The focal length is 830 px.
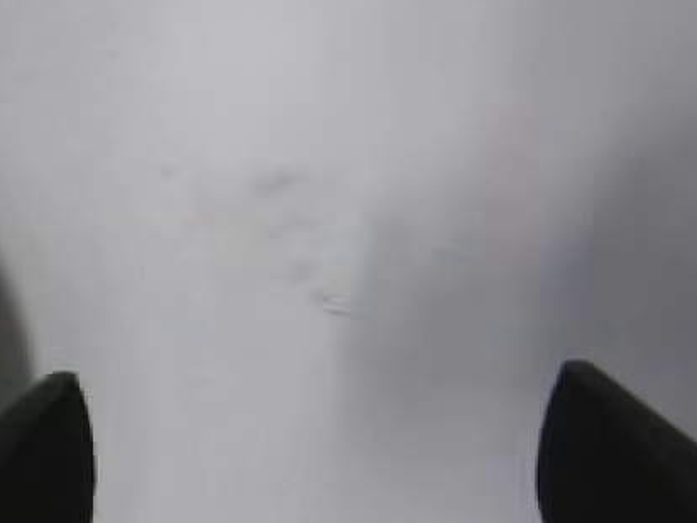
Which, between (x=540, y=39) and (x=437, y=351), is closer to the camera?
(x=540, y=39)

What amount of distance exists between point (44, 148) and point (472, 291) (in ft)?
0.439

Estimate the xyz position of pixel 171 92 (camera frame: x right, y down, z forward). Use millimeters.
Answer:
(-51, -49, 238)

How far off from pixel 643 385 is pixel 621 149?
6.9 cm

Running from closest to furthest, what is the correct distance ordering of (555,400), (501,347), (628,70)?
(555,400) → (628,70) → (501,347)

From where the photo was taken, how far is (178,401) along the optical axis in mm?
262

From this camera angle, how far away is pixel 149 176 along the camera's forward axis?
245 mm

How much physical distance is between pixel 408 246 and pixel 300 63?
61 millimetres

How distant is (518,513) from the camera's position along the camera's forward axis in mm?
260

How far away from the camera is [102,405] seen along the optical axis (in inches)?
10.40

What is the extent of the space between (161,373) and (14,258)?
5.7 centimetres

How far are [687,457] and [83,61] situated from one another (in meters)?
0.200

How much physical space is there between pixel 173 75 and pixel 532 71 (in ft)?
0.330

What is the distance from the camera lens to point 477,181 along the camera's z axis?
23.6 cm

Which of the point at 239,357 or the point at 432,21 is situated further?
the point at 239,357

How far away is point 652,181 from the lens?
0.232 meters

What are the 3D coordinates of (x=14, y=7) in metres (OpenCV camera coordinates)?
(-0.096, -0.073, 0.237)

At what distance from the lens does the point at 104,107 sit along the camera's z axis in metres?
0.241

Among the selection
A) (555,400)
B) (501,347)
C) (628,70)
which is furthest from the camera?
(501,347)

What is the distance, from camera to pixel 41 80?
0.241 meters

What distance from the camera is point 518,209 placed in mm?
237

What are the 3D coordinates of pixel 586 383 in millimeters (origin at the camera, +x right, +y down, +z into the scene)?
(32, 16, 113)

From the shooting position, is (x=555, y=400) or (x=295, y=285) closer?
(x=555, y=400)
